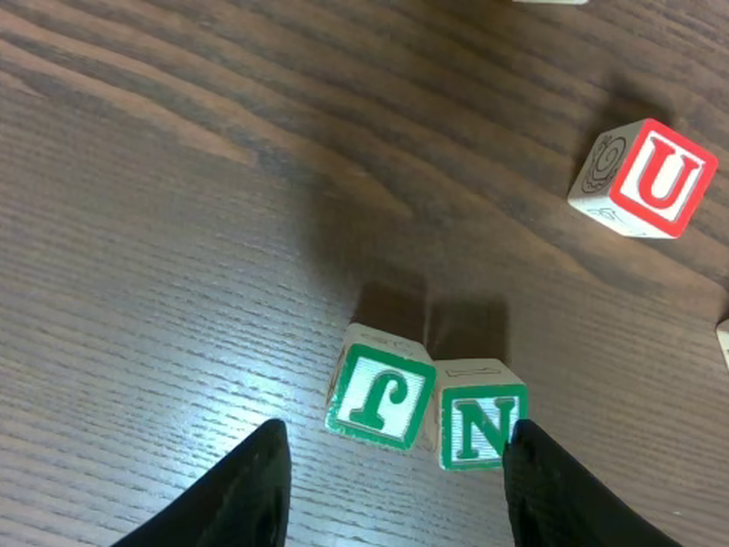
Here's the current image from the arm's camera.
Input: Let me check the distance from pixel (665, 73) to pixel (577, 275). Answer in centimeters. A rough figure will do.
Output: Around 8 cm.
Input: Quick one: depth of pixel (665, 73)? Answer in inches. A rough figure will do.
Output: Around 7 in.
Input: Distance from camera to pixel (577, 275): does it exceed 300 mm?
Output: No.
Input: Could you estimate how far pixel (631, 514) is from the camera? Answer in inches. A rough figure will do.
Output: Around 2 in.
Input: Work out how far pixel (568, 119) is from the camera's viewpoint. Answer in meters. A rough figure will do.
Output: Around 0.18 m.
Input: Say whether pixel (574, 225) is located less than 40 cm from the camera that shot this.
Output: Yes.
